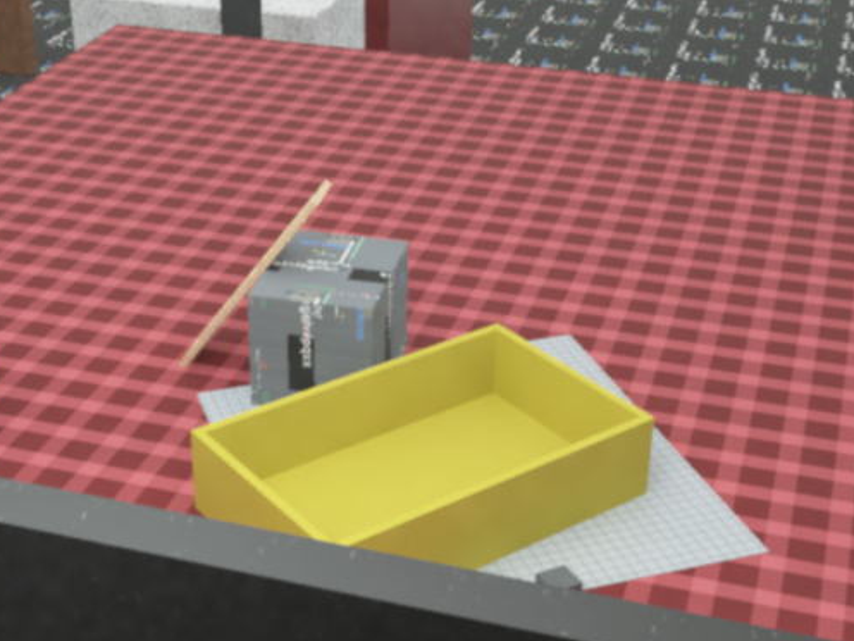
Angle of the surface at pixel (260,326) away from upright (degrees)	0 degrees
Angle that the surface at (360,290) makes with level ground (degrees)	0 degrees
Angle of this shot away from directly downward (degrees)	62 degrees
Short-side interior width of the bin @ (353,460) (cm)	14.9 cm
